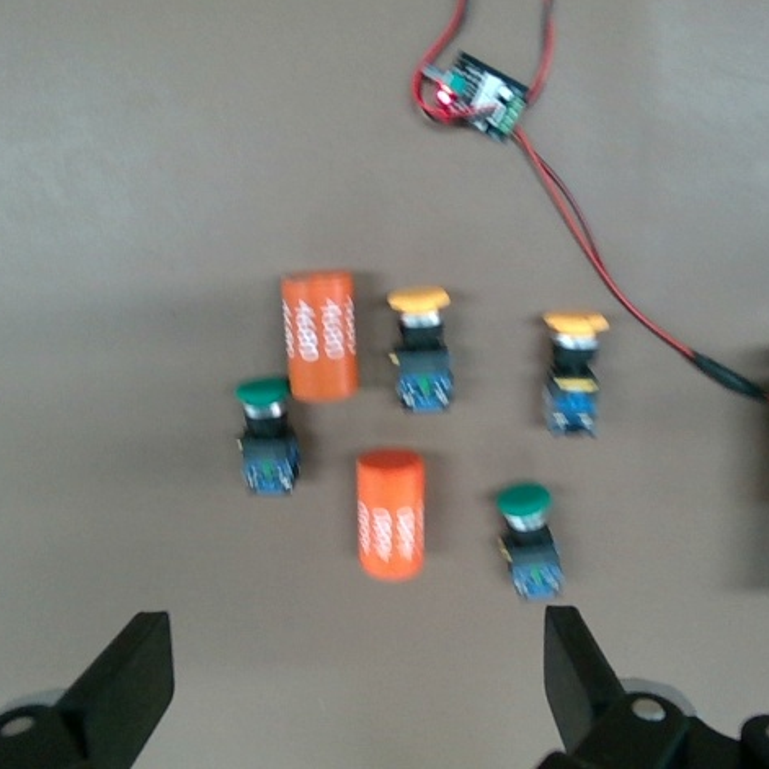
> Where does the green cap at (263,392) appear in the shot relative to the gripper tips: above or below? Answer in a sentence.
The green cap at (263,392) appears above the gripper tips in the shot.
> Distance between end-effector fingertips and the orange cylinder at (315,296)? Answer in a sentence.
The Euclidean distance from the gripper fingertips to the orange cylinder at (315,296) is 0.265 m.
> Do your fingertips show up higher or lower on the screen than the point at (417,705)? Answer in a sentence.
In the 2D image, the fingertips appear higher than the point at (417,705).
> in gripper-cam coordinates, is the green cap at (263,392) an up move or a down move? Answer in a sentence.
In the gripper's camera frame, the direction toward the green cap at (263,392) is up.
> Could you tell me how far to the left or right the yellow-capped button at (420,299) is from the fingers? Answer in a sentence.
The lateral move that lines the hand up with the yellow-capped button at (420,299) is 0.022 m to the right.
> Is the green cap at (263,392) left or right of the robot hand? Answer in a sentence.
The side of the gripper that the green cap at (263,392) is on is the left.
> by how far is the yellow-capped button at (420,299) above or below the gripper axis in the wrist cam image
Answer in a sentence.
From the hand camera's perspective, the yellow-capped button at (420,299) is offset from the gripper centerline by 0.095 m up.
